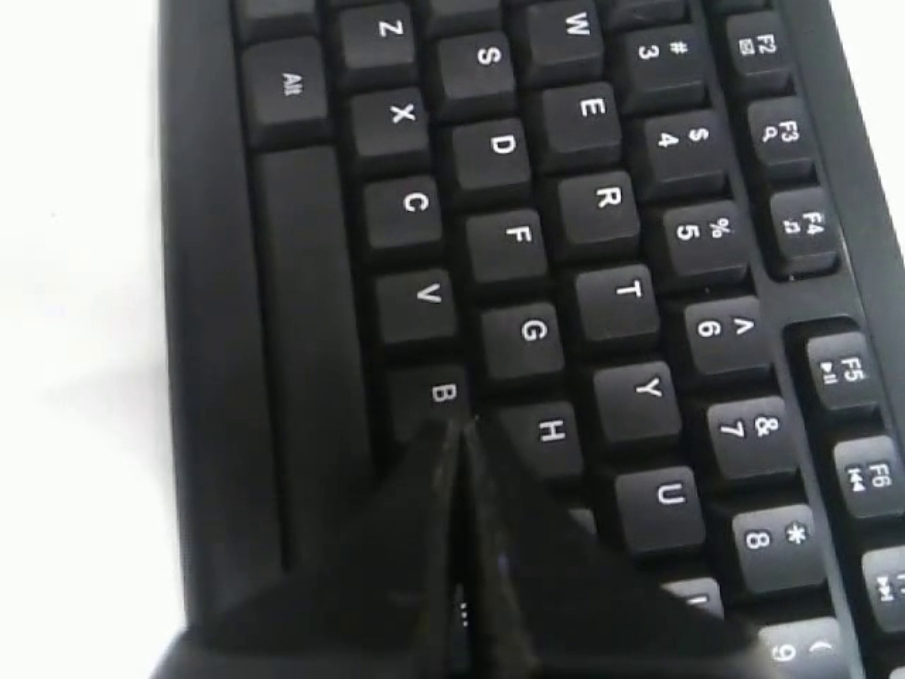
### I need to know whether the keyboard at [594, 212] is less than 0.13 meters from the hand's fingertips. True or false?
true

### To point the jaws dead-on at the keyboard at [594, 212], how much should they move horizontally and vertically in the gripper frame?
0.027 meters right; 0.044 meters up

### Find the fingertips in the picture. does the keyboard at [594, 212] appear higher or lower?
higher

